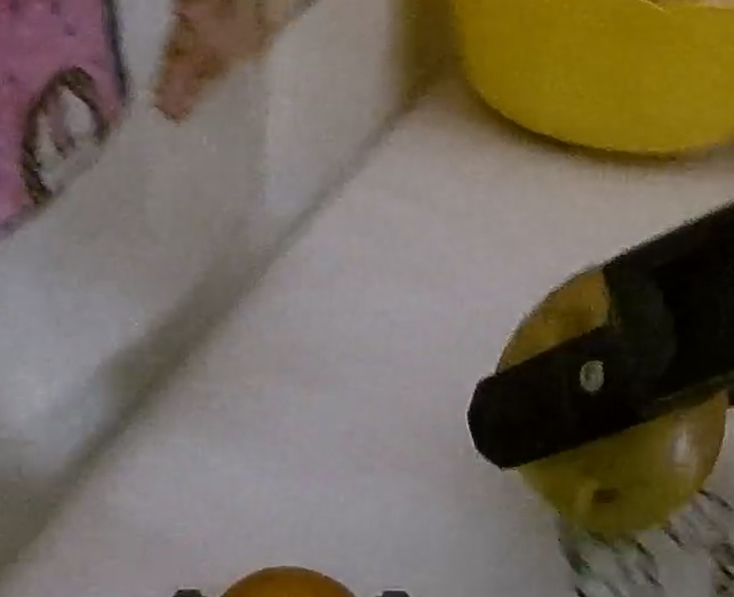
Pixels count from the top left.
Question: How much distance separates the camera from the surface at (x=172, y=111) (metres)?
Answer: 0.188

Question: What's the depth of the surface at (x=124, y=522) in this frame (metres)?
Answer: 0.189

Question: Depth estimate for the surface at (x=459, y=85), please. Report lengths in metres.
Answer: 0.491

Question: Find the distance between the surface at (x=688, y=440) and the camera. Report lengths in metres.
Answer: 0.158

